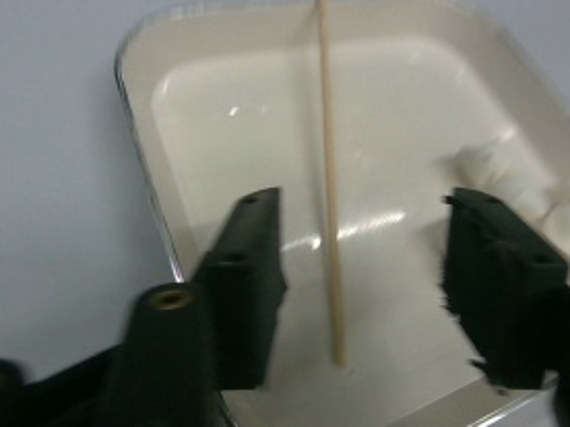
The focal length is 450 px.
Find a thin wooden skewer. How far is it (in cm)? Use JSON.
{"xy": [335, 285], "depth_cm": 13.1}
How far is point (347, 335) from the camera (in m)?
0.12
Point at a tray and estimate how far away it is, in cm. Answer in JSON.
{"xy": [438, 87], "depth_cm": 18.7}
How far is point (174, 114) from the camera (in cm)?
15.0
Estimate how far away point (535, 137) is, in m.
0.18
